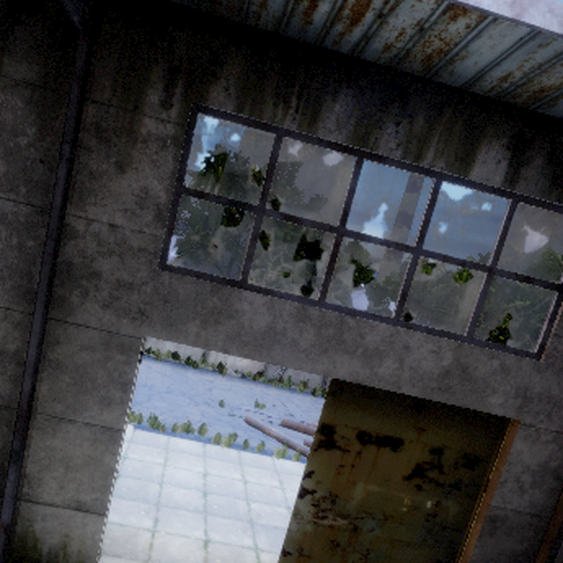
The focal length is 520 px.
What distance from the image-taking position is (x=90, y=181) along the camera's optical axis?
6651 millimetres

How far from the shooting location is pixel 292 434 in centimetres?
1700

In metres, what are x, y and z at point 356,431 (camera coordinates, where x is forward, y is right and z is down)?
(7.63, 1.10, 2.27)

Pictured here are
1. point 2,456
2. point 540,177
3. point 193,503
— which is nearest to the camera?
point 2,456

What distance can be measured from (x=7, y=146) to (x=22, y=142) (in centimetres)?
18

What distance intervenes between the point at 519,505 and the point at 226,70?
744 centimetres

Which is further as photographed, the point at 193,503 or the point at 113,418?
the point at 193,503

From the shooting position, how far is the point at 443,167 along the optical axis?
733 centimetres

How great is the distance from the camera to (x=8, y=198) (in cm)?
650

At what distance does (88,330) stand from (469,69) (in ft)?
18.5

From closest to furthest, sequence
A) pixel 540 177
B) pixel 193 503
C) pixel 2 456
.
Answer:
pixel 2 456
pixel 540 177
pixel 193 503

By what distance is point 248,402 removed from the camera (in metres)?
19.6

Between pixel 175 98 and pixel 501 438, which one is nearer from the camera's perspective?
pixel 175 98

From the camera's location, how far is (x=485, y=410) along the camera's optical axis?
7.68 m

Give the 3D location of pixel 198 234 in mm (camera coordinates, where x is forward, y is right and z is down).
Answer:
(28379, -4561, -2342)

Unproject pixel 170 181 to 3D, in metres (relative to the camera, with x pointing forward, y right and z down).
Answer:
(6.80, -1.44, -1.21)

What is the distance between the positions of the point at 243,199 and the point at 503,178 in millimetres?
19232

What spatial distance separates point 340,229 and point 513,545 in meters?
5.60

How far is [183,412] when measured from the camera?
16382 millimetres

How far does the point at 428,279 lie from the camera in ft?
87.9

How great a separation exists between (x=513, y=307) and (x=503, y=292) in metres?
1.25

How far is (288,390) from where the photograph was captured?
2314 cm
